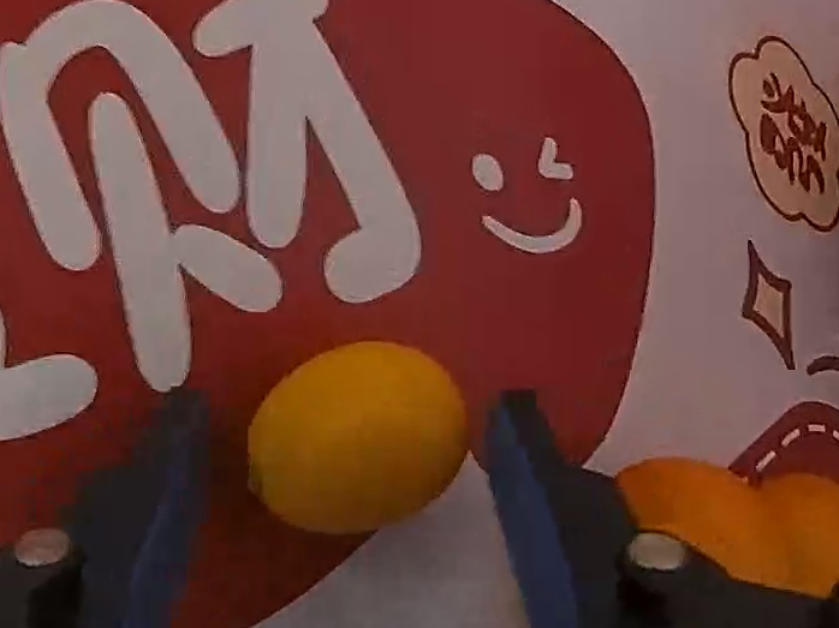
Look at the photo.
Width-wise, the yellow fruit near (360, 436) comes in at 34 mm.
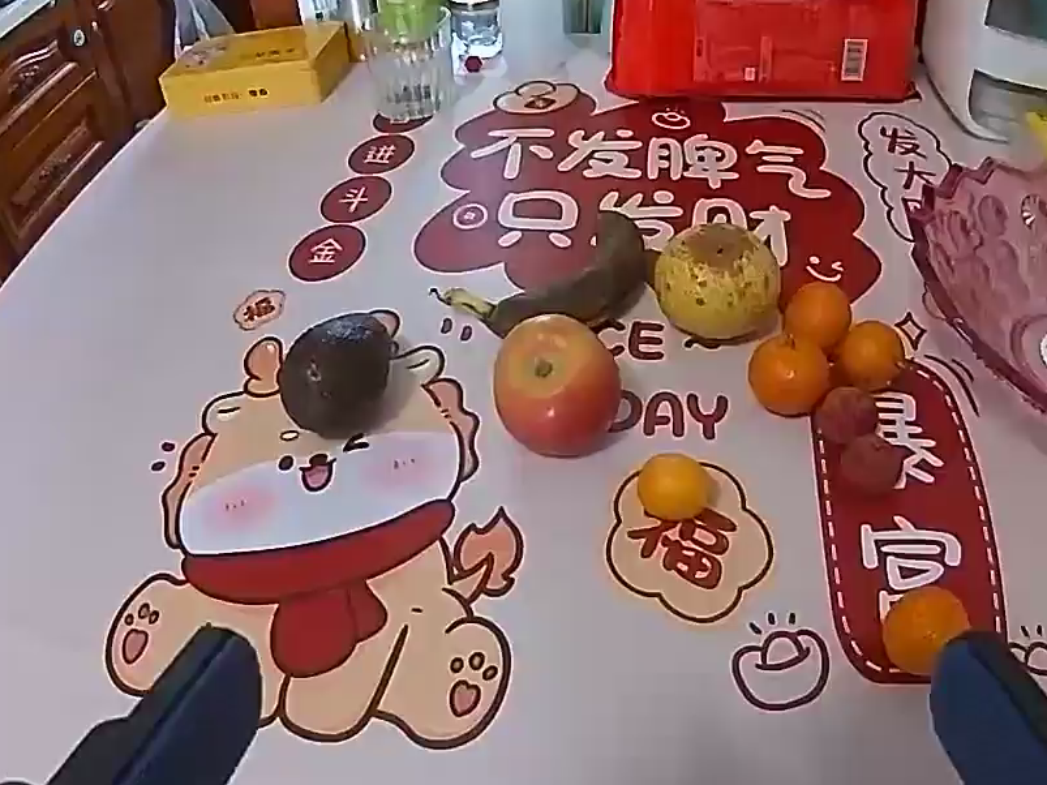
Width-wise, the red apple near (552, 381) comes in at 63 mm.
